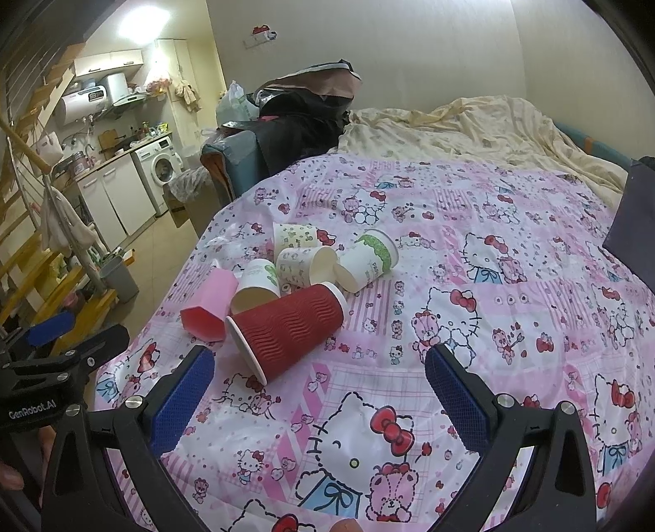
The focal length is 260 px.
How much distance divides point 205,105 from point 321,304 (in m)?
3.693

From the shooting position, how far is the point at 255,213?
0.562m

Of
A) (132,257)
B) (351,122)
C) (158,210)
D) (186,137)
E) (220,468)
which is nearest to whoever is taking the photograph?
(220,468)

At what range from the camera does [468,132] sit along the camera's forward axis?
1.059 m

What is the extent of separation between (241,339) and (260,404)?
88 millimetres

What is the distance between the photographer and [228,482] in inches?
6.38

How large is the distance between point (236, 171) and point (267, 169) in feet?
0.426

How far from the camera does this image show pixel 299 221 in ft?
1.824

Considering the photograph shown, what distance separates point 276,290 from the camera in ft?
1.065

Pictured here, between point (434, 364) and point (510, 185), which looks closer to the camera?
point (434, 364)

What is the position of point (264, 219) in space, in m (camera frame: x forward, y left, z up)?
(0.558, 0.140, 0.104)

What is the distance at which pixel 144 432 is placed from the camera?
0.170 ft

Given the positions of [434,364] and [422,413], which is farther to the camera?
[422,413]

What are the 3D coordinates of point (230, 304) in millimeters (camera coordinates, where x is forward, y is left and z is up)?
(320, 128, -50)

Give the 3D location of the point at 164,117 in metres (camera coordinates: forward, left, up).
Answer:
(2.261, 1.954, 1.835)

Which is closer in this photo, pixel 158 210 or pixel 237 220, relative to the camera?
pixel 237 220

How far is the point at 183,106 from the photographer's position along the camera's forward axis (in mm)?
2353

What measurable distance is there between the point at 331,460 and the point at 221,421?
12.6cm

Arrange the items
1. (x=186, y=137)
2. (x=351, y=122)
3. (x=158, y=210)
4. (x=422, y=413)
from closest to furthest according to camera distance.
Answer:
1. (x=422, y=413)
2. (x=351, y=122)
3. (x=158, y=210)
4. (x=186, y=137)

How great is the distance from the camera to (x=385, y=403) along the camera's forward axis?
0.782 ft

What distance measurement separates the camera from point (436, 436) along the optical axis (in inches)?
7.61

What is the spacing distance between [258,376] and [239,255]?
27.0 centimetres

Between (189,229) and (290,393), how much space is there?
1997 mm
